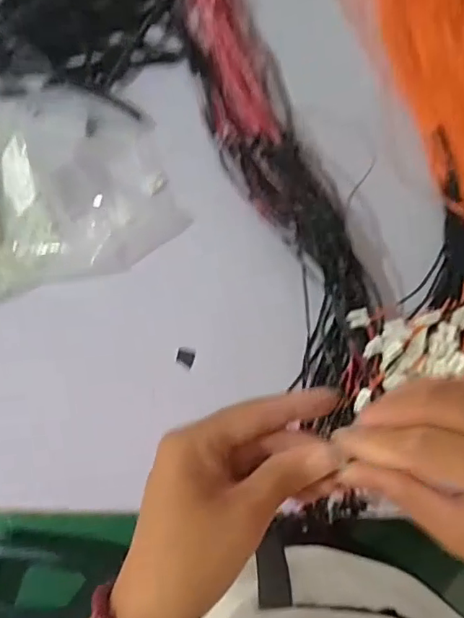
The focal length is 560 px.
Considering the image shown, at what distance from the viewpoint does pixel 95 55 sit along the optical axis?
60.4cm

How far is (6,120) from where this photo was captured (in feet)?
1.902

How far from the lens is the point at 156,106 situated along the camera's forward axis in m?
0.607

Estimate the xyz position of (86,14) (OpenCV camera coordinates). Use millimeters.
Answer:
(-152, -300, 608)

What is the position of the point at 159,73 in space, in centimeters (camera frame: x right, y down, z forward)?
(-7.7, -24.2, 61.3)

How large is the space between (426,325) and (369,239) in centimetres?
13.3

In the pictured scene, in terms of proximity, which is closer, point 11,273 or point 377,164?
point 11,273

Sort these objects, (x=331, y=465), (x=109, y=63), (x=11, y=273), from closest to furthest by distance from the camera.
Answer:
(x=331, y=465) < (x=11, y=273) < (x=109, y=63)

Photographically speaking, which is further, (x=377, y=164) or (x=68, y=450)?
(x=377, y=164)

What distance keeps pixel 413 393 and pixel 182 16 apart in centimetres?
51.9

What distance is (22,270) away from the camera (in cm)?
55.2

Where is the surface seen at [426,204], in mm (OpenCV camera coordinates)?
(198, -103, 597)

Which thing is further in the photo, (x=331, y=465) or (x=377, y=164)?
(x=377, y=164)

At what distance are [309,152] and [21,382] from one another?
0.370 meters

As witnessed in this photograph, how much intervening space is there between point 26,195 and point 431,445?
1.424 ft

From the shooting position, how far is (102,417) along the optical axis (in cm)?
56.1

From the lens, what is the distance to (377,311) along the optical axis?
0.552 m

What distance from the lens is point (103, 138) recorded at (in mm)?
591

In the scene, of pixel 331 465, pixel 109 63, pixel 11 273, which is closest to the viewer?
pixel 331 465

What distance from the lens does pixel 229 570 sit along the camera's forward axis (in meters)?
0.241

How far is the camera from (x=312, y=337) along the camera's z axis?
0.556 m

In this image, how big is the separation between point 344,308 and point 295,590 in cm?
26.2

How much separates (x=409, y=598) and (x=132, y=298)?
0.366 m
